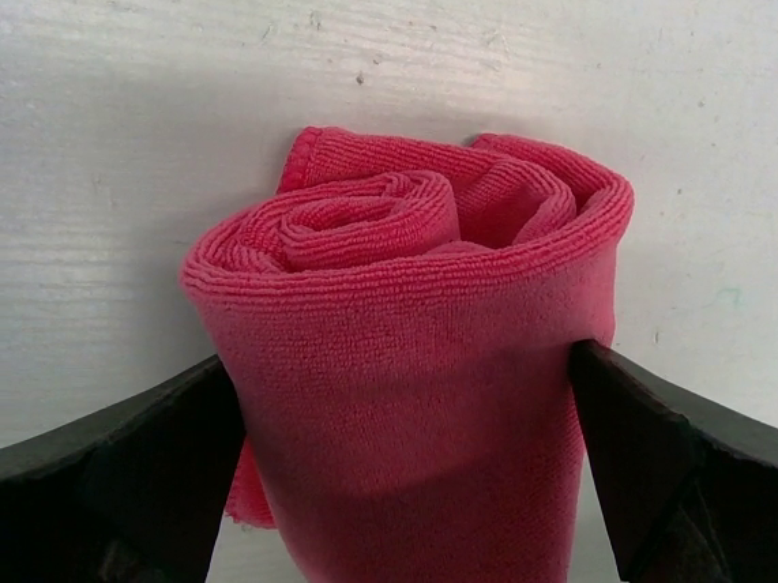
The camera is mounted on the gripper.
At what distance from the camera does the pink towel at [395, 307] appear? 4.0 inches
